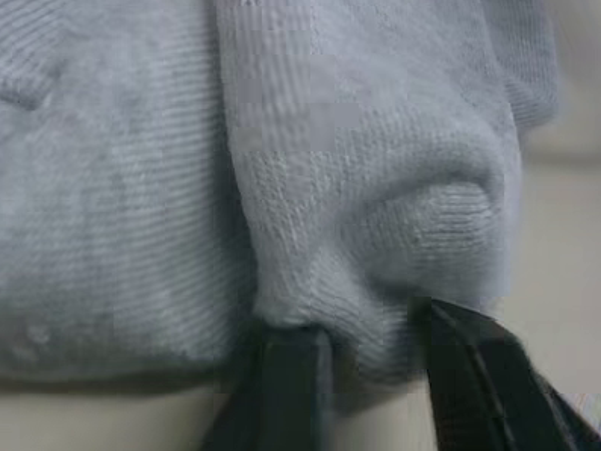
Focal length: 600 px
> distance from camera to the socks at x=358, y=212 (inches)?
I'd say 3.4 inches.
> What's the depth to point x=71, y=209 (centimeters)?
Estimated at 6.9 centimeters.
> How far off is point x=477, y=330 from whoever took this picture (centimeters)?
8.5 centimeters from the camera.
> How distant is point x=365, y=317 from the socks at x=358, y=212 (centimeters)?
They're about 1.6 centimeters apart.
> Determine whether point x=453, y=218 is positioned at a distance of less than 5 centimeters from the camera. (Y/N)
N
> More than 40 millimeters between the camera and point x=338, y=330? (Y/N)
Y
